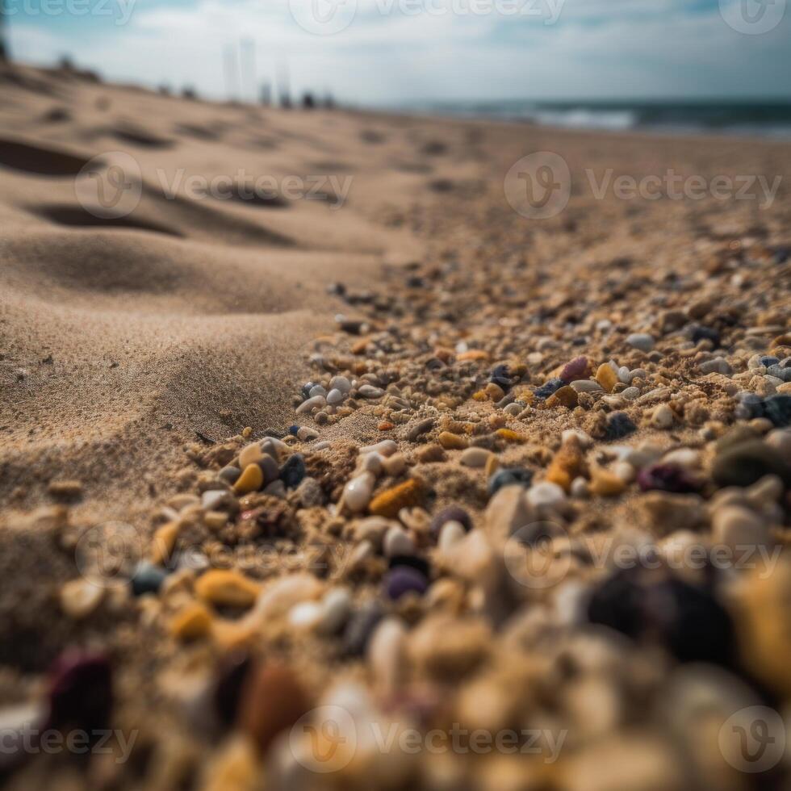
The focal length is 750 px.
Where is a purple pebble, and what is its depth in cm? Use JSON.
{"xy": [667, 479], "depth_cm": 16.3}
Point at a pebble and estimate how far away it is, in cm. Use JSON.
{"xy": [272, 705], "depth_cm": 11.9}
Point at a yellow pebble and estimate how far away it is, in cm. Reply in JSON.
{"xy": [226, 588], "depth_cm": 14.9}
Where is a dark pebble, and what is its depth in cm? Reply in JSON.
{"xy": [665, 614], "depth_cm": 12.1}
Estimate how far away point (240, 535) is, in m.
0.17
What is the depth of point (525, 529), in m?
0.16
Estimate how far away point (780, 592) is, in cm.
11.5
